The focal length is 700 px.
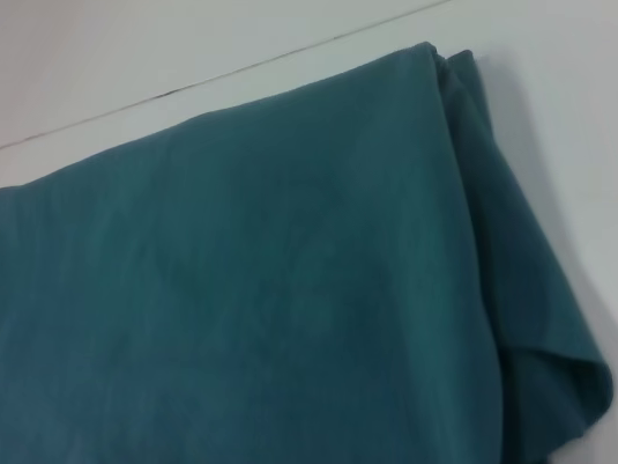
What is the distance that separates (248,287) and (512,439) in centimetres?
11.6

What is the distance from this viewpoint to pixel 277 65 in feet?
1.30

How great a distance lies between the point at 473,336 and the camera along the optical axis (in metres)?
0.22

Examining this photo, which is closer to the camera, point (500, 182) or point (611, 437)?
point (611, 437)

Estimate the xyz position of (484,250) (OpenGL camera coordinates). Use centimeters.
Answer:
(6.3, -0.7, -24.9)

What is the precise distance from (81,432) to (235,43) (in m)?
0.24

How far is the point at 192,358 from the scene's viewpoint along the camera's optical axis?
28.7cm

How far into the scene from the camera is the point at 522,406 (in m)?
0.23

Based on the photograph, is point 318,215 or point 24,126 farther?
point 24,126

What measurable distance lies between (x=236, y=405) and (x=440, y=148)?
12.4cm

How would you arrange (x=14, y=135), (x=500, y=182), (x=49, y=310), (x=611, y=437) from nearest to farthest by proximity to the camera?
(x=611, y=437), (x=500, y=182), (x=49, y=310), (x=14, y=135)

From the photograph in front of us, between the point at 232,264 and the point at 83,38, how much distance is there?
313 mm

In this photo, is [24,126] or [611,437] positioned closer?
[611,437]

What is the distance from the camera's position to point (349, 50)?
1.232 ft

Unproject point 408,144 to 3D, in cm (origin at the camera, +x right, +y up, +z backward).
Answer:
(3.8, 3.4, -26.9)

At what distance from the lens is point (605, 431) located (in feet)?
0.71

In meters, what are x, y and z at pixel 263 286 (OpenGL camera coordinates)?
(-0.018, -0.022, -0.282)

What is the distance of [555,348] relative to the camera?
22.7cm

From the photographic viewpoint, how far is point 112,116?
44.7 cm

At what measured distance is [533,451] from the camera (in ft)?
0.72

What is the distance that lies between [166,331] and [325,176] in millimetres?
94

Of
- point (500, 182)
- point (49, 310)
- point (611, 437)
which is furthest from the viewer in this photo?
point (49, 310)

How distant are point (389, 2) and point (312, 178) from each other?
5.74 inches
